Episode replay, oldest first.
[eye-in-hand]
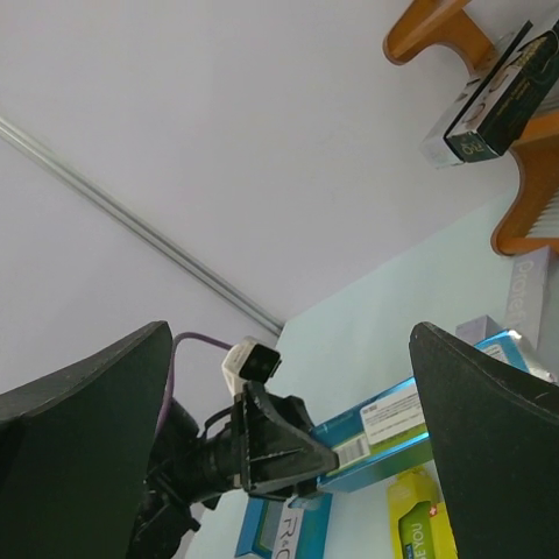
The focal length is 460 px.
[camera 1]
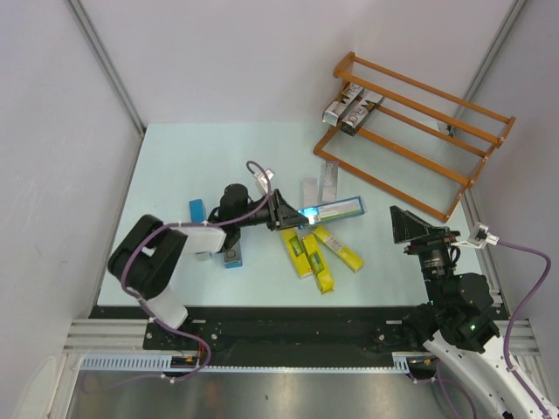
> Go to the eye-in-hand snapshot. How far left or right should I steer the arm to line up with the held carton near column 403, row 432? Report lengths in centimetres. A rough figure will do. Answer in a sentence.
The lateral move that lines the hand up with the held carton near column 403, row 432 is 8 centimeters right.
